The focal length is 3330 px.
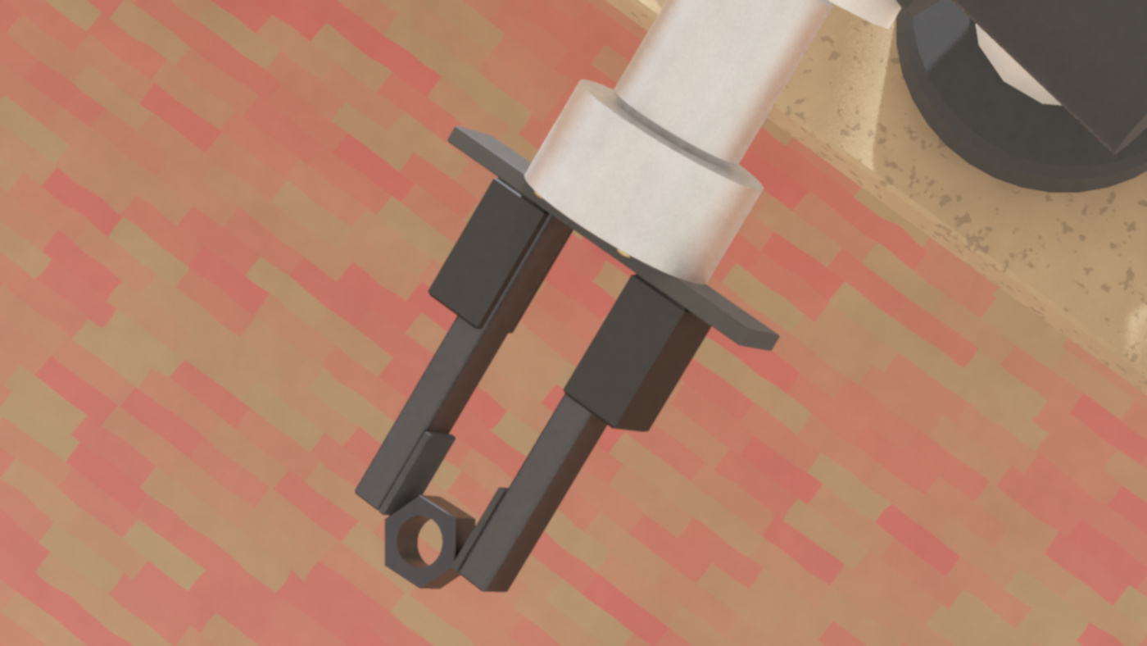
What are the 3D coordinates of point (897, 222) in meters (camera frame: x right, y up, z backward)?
(0.212, 0.066, -2.182)

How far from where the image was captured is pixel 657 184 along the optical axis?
39.52 inches

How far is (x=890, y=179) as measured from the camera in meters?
1.391

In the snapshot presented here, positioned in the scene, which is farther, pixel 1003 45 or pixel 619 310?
pixel 1003 45

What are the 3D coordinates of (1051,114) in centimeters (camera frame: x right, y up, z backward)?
(19.5, 8.5, -136.0)

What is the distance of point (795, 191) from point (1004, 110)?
82.6cm

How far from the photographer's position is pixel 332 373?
216.5 centimetres

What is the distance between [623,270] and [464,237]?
1128 mm

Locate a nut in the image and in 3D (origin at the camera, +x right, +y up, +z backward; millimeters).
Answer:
[406, 540], at (-53, -69, -1064)

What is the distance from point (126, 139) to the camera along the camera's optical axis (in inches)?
86.34

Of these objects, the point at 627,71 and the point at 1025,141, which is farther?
the point at 1025,141

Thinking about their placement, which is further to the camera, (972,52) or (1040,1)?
(972,52)

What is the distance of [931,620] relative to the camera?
2136mm

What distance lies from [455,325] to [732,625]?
3.635 ft

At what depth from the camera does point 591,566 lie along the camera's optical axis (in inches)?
84.34

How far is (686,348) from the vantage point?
103.0cm

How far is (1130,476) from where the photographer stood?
7.059 feet

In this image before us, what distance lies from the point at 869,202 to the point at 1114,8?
94.8cm
